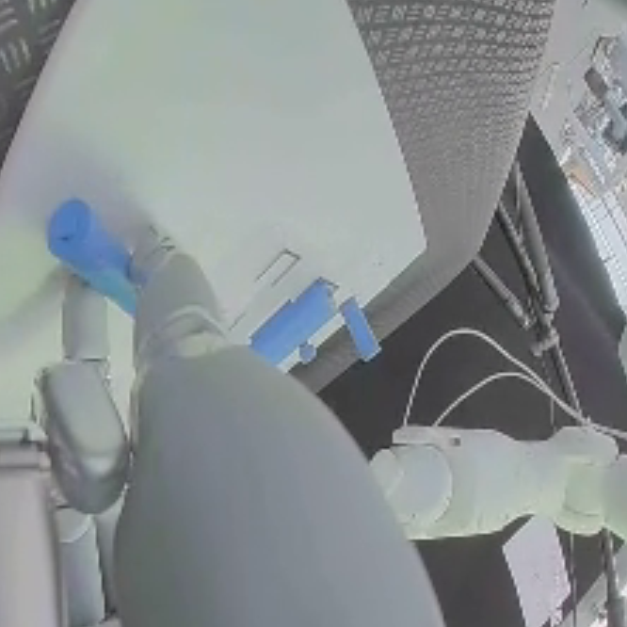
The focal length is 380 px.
(1) What is the depth value of point (204, 190)? Give it in cm. Reply in plain English.
Solution: Its depth is about 12.0 cm.
(2) what depth is the board @ (213, 55) at
Give it in cm. Reply in plain English. If it isn't there, say 'not visible'.
Solution: The camera is 8.7 cm from the board @ (213, 55).
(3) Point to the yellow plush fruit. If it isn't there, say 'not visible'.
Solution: not visible
